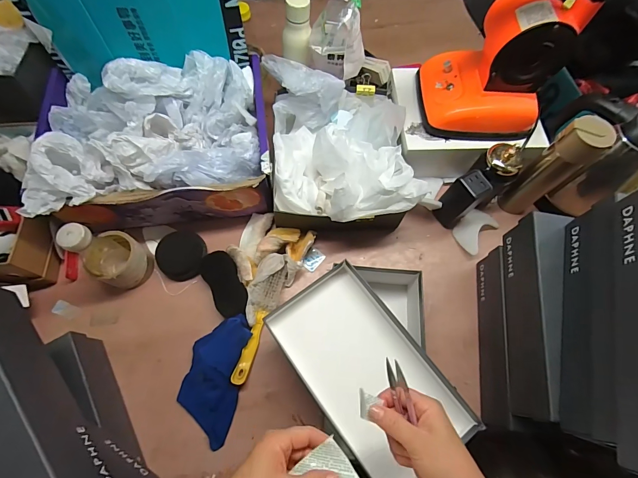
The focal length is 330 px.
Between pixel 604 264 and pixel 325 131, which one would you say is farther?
pixel 325 131

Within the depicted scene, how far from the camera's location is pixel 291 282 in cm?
65.1

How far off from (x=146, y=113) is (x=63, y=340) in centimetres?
38.3

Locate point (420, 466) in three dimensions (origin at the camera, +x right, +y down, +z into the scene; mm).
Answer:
(99, 221, 323)

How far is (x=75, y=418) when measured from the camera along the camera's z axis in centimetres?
37.2

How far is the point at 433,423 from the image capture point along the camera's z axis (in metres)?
0.339

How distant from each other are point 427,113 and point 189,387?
2.205 ft

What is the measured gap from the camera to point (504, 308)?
55.7cm

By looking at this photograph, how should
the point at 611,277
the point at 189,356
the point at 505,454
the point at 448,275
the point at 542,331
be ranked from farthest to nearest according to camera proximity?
the point at 505,454 → the point at 448,275 → the point at 189,356 → the point at 542,331 → the point at 611,277

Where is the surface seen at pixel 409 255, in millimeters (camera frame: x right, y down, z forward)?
(189, 34, 690)

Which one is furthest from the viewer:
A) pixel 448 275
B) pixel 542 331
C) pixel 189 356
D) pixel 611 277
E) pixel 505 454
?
pixel 505 454

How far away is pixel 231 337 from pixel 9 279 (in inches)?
15.77

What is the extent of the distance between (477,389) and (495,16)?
65.0 cm

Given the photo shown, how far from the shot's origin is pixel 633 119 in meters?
0.556

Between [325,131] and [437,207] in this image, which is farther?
[437,207]

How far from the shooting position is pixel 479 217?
701mm

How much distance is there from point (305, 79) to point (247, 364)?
0.550m

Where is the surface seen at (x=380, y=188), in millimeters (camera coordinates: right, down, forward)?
(103, -84, 557)

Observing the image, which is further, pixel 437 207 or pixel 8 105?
pixel 8 105

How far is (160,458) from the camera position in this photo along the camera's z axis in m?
0.531

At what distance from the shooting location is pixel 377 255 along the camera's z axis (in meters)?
0.686

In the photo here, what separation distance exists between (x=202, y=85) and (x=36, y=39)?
1.010 ft

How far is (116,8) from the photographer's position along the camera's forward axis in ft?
1.819
